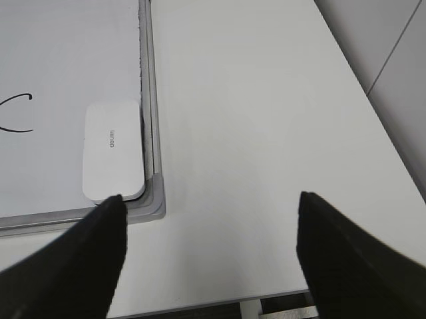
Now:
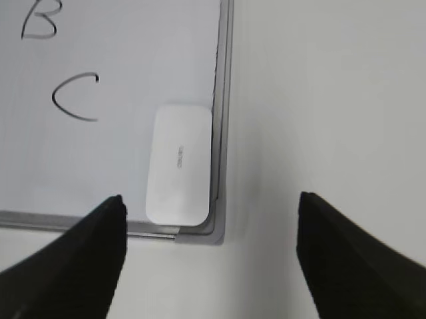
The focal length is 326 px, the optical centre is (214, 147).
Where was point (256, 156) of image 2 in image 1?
[188, 139]
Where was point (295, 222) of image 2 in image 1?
[231, 186]
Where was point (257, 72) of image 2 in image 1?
[180, 76]
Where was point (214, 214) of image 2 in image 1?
[152, 188]
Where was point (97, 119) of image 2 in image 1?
[33, 130]
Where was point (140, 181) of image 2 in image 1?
[77, 173]
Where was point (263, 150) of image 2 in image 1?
[194, 133]
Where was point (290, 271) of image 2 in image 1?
[232, 227]
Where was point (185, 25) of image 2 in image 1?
[111, 49]
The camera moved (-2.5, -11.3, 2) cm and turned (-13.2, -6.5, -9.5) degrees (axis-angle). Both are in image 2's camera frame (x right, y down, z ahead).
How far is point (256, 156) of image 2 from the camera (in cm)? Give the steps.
Same point in image 1: (188, 139)
Lens distortion: small
With the camera's turn undone = (188, 139) rotated by (13.2, 6.5, 9.5) degrees = (233, 61)
Parallax in y = 61 - 156 = -95 px
Pixels from centre = 61 - 147 = -86 px
Depth = (focal length × move down - pixels from centre × move ahead) / parallax = (326 × (-11.3) - (-86) × 2) / (-95) = (-3683.8 - (-172)) / (-95) = -3511.8 / (-95) = 37.0 cm
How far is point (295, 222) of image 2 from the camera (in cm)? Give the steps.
Same point in image 1: (231, 186)
Lens distortion: small
With the camera's turn undone = (231, 186) rotated by (13.2, 6.5, 9.5) degrees = (268, 116)
Parallax in y = 116 - 222 = -106 px
Pixels from centre = 116 - 147 = -31 px
Depth = (focal length × move down - pixels from centre × move ahead) / parallax = (326 × (-11.3) - (-31) × 2) / (-106) = (-3683.8 - (-62)) / (-106) = -3621.8 / (-106) = 34.2 cm
